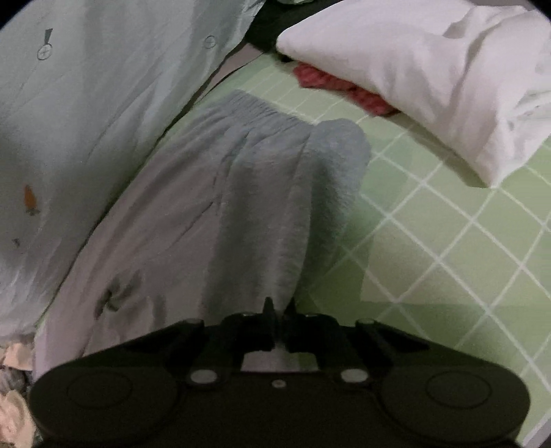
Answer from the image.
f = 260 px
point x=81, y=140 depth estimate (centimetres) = 30.5
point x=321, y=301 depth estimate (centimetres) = 15.8
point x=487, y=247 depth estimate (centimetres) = 11.8
